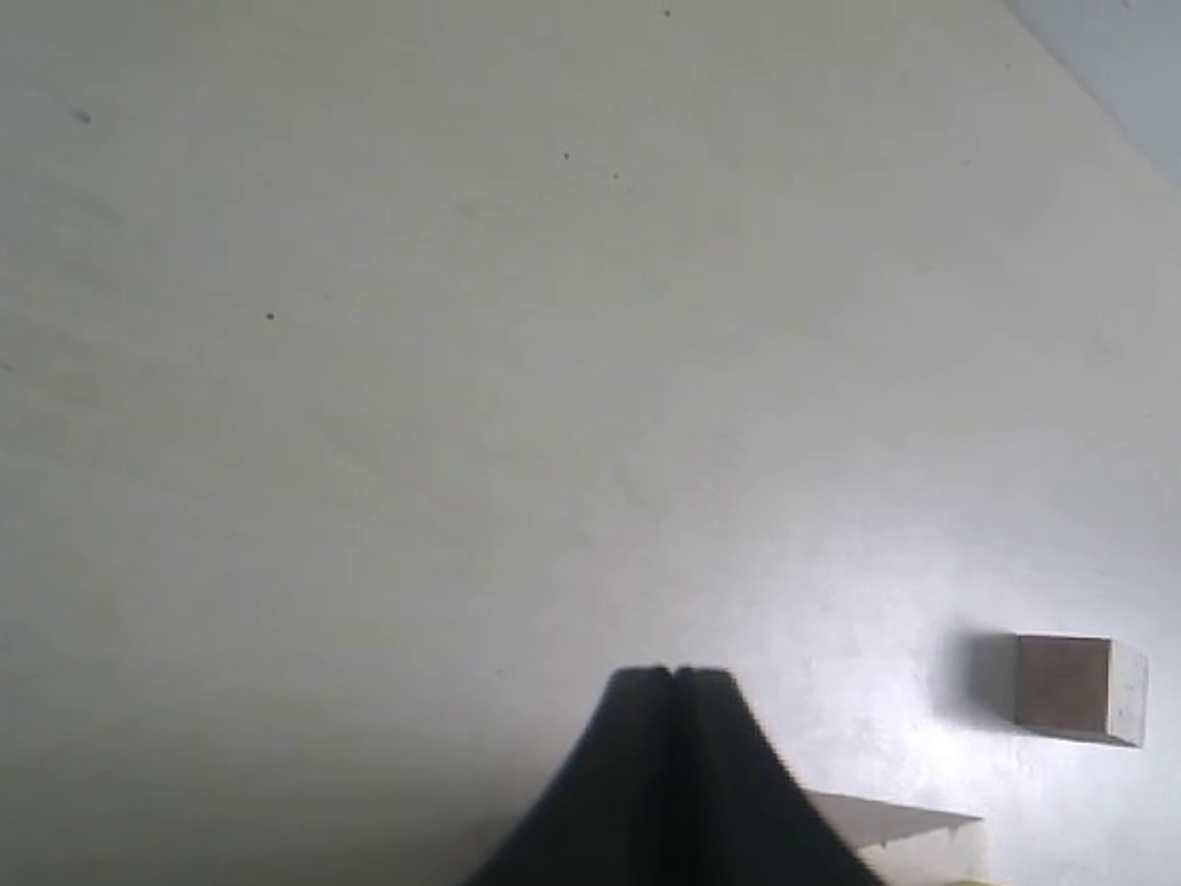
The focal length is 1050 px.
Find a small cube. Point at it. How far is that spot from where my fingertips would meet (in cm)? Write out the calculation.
Where the fingertips would meet: at (684, 746), depth ≈ 12.0 cm
Small cube: at (1081, 685), depth ≈ 44.1 cm
Forward = object depth - fingertip depth = 44.1 - 12.0 = 32.1 cm
Right of the fingertips ≈ 17.0 cm
Down from the fingertips ≈ 6.0 cm
Straight-line distance = √(forward² + right² + down²) = √(32.1² + 17.0² + 6.0²) = 36.8 cm
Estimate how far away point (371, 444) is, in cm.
23.7
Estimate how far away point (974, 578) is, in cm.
44.0
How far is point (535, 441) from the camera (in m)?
0.27
